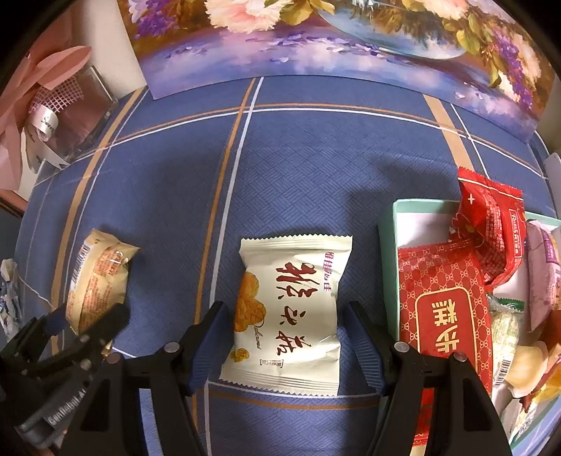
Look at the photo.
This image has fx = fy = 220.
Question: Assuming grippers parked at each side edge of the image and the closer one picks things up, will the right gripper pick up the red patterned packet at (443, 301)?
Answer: Yes.

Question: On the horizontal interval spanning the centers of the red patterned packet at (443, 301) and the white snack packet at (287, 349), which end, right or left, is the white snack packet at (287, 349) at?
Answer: Left.

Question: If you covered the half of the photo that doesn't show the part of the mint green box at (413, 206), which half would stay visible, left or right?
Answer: Right.

